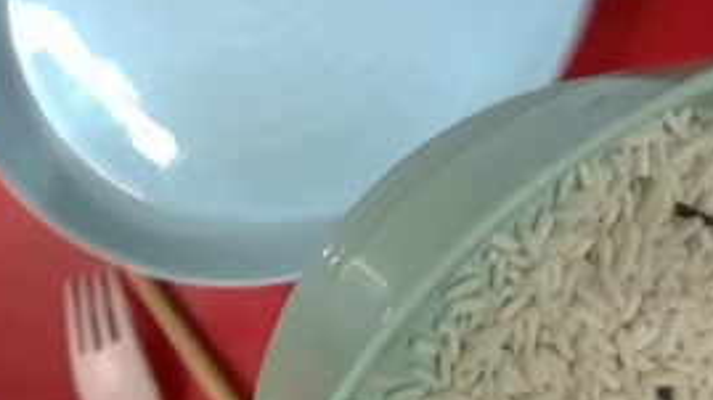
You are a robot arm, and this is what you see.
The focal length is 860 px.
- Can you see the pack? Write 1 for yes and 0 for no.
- 0
- Now find how far the point at <27, 332> is from the pale green bowl at <685, 366>. Tell me briefly. Answer None if you can't see it.
- I'd say 0.208 meters.
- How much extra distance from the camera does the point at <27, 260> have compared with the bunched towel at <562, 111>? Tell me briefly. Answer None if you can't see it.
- None
